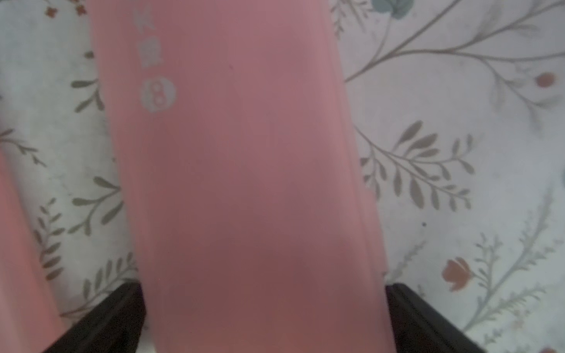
The camera is separated from the spot at [434, 293] by 114 mm.
In this image, the spot at [551, 148] is behind the spot at [62, 210] by roughly 21 mm.
The spot at [59, 215] sits 94 mm from the camera.
Measured from the camera, the spot at [399, 128] is 107 mm away.
The range from the camera to the spot at [123, 252] is 98 mm.
The distance between the camera and the spot at [509, 231] comes out to 116 mm.
Taking depth into account, the spot at [123, 252] and the spot at [551, 148] are 176 mm apart.
